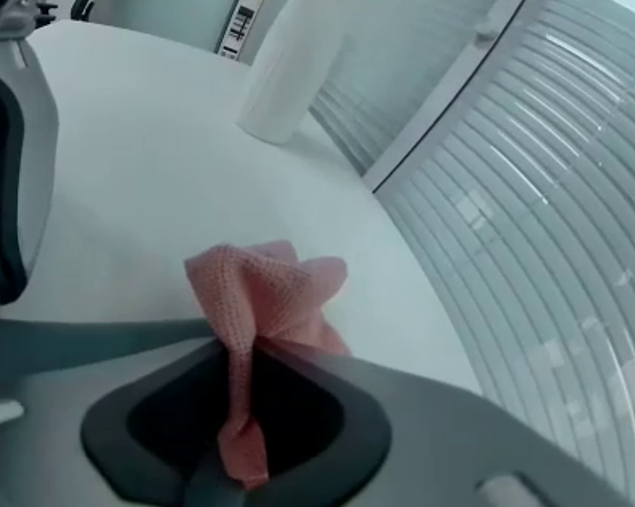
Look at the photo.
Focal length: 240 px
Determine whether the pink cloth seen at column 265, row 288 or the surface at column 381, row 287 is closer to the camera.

the pink cloth seen at column 265, row 288

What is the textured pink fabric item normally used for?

It is normally used for wiping and cleaning surfaces.

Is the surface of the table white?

Yes, the surface of the table is white.

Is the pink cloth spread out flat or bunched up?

The pink cloth is bunched up.

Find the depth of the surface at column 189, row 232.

144 mm

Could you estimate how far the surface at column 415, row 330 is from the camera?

228 mm

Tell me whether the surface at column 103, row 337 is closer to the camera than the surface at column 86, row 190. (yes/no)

yes

